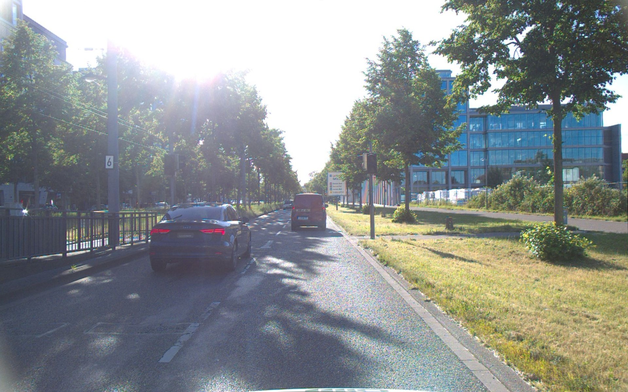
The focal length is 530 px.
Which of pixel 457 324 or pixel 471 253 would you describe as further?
pixel 471 253

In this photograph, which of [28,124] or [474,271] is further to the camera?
[28,124]

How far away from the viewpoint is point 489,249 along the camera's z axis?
15443mm

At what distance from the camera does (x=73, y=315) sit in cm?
713

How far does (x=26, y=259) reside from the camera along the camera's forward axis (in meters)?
9.47

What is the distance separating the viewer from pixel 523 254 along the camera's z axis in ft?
47.0

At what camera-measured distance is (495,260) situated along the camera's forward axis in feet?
43.5

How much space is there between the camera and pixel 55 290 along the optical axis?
904 cm

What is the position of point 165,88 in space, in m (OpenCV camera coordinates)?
(-6.20, -4.04, 21.36)

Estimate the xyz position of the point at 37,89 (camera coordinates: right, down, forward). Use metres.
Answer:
(-16.87, -5.91, 31.60)

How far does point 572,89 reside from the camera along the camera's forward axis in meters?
13.1

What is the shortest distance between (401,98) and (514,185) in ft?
51.4

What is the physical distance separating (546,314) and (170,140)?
20682 millimetres

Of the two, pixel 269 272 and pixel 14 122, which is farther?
pixel 14 122

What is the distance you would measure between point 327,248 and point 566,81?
329 inches

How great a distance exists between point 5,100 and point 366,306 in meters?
30.1

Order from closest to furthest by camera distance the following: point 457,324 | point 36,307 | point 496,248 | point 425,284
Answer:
point 457,324 < point 36,307 < point 425,284 < point 496,248

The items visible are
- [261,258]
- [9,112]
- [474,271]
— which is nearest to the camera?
[474,271]

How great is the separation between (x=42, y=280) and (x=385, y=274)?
21.3ft

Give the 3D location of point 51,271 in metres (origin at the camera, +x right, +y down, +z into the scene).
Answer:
(-5.11, 1.44, 10.09)

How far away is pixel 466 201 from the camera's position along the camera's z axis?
200ft

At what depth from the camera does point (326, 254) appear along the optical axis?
15.0 metres

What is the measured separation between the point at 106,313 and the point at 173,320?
1.11 metres
